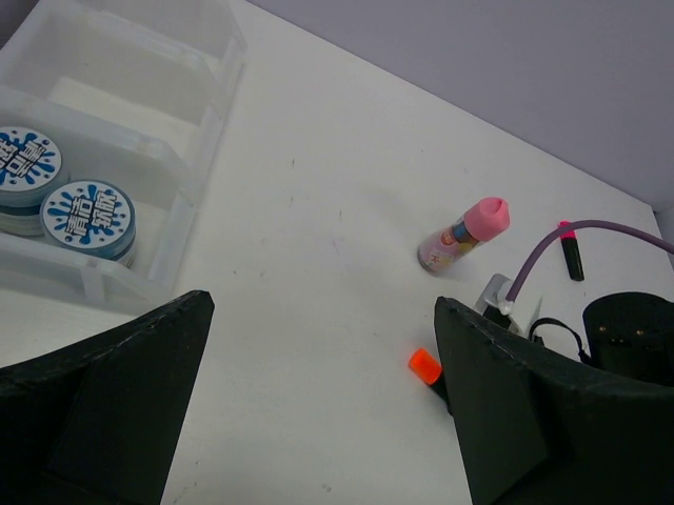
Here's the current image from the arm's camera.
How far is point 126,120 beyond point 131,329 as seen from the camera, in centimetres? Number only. 33.5
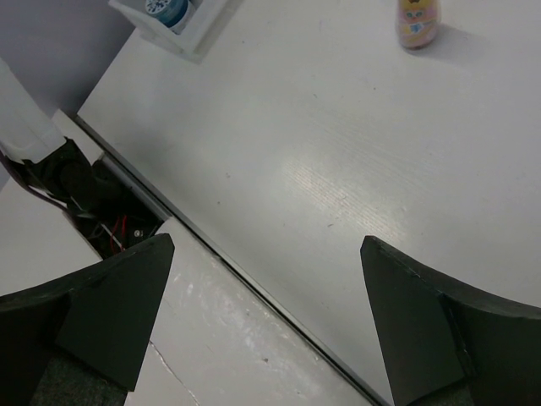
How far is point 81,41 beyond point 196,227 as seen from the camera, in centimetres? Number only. 16.3
